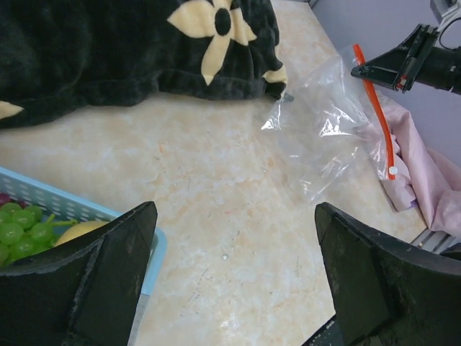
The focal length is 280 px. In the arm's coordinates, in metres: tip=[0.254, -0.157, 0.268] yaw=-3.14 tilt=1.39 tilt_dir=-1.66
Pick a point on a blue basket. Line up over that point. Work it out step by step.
Blue basket: pixel (66, 205)
Where the gripper would land: (164, 264)
Offset right in the image ~ -0.103 m
Offset up in the image ~ 0.050 m
Image right, in the arm's axes = (cos(yaw), sin(yaw)) = (cos(-3.14), sin(-3.14)) = (-1.000, -0.002)
Image up, in the arm's axes = (-sin(yaw), cos(yaw)) = (0.002, -1.000)
Move = offset right * image right + offset up * image up = -0.103 * (-1.000, -0.002) + 0.050 * (0.002, -1.000) = (0.103, -0.050) m
Goal = tip + move = (0.254, -0.157) + (0.103, -0.050) = (0.357, -0.207) m
Length of the move = sqrt(0.103**2 + (-0.050)**2) = 0.114 m
Already lined up (within 0.02 m)? 0.114 >= 0.02, so no
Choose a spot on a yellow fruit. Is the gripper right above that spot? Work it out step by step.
Yellow fruit: pixel (81, 227)
Where the gripper would land: (164, 264)
Offset right in the image ~ -0.082 m
Offset up in the image ~ 0.023 m
Image right, in the arm's axes = (cos(yaw), sin(yaw)) = (cos(-3.14), sin(-3.14)) = (-1.000, -0.002)
Image up, in the arm's axes = (-sin(yaw), cos(yaw)) = (0.002, -1.000)
Move = offset right * image right + offset up * image up = -0.082 * (-1.000, -0.002) + 0.023 * (0.002, -1.000) = (0.082, -0.023) m
Goal = tip + move = (0.254, -0.157) + (0.082, -0.023) = (0.336, -0.180) m
Length of the move = sqrt(0.082**2 + (-0.023)**2) = 0.085 m
Lined up (within 0.02 m)? 0.085 >= 0.02, so no
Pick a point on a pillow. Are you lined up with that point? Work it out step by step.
Pillow: pixel (74, 54)
Where the gripper would land: (164, 264)
Offset right in the image ~ -0.133 m
Offset up in the image ~ 0.203 m
Image right, in the arm's axes = (cos(yaw), sin(yaw)) = (cos(-3.14), sin(-3.14)) = (-1.000, -0.002)
Image up, in the arm's axes = (-sin(yaw), cos(yaw)) = (0.002, -1.000)
Move = offset right * image right + offset up * image up = -0.133 * (-1.000, -0.002) + 0.203 * (0.002, -1.000) = (0.133, -0.203) m
Goal = tip + move = (0.254, -0.157) + (0.133, -0.203) = (0.387, -0.360) m
Length of the move = sqrt(0.133**2 + (-0.203)**2) = 0.243 m
Lined up (within 0.02 m)? 0.243 >= 0.02, so no
